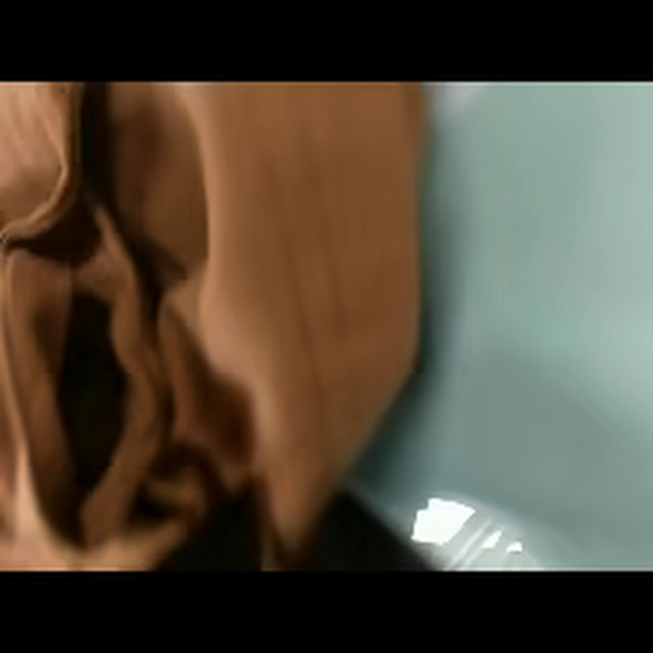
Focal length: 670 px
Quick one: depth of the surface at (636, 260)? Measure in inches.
That's 4.3 inches.

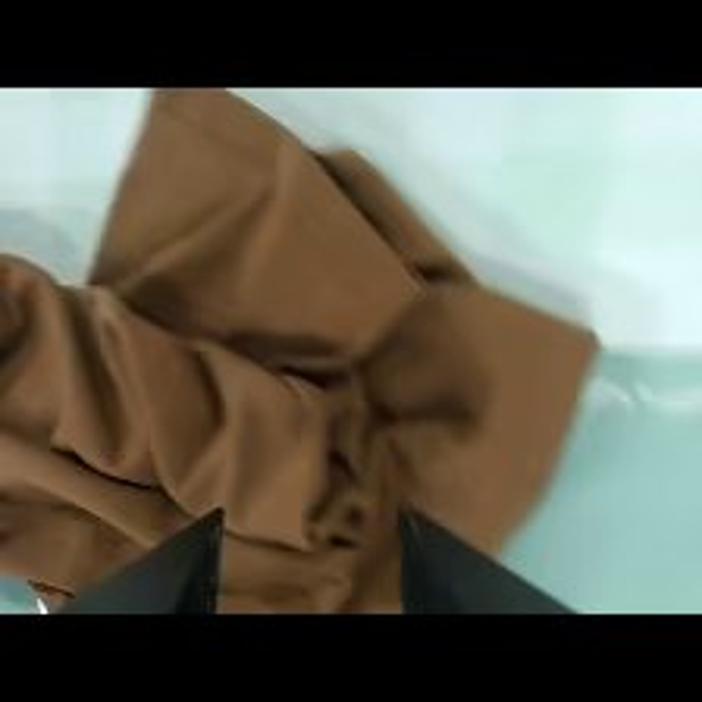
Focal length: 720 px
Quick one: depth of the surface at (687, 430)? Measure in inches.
That's 10.6 inches.

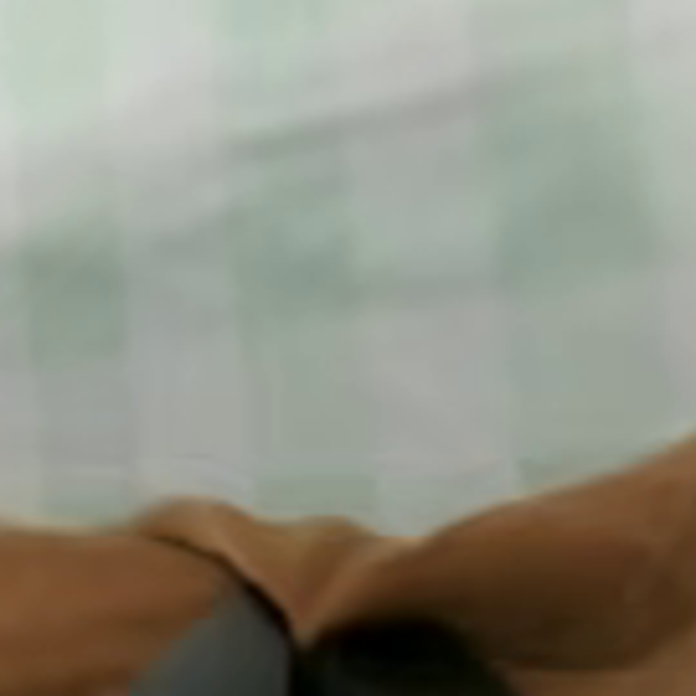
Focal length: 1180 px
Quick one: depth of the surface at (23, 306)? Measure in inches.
That's 15.1 inches.

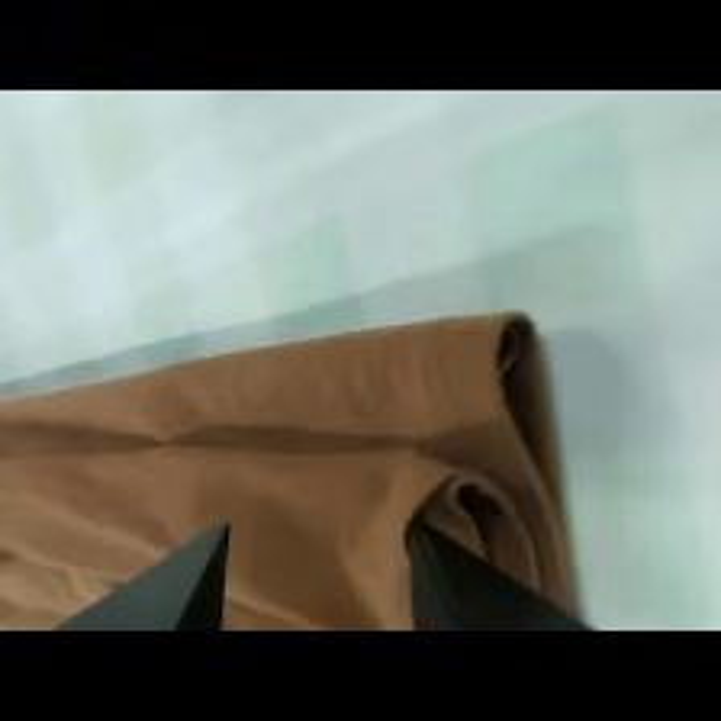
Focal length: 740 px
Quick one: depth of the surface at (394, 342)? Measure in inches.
That's 8.0 inches.

